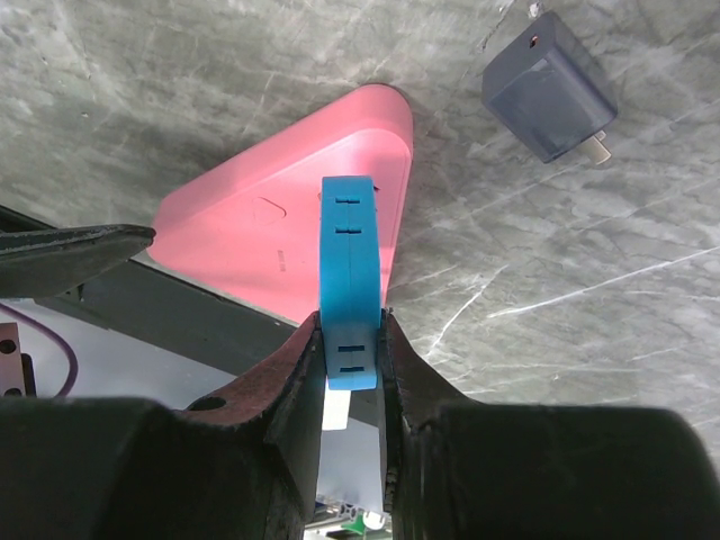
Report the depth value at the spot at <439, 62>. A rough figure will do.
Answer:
approximately 16cm
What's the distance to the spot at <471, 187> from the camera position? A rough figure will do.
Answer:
approximately 20cm
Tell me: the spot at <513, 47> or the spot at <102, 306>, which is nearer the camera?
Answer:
the spot at <513, 47>
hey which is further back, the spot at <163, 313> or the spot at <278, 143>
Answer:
the spot at <163, 313>
